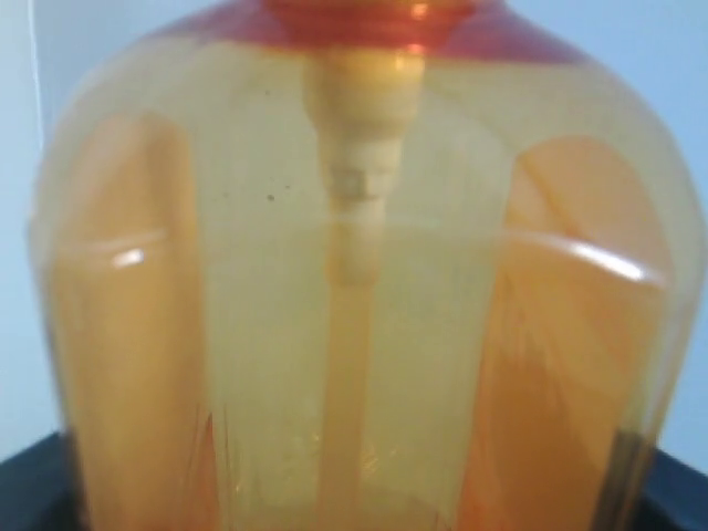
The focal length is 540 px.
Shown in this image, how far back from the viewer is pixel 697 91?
406 mm
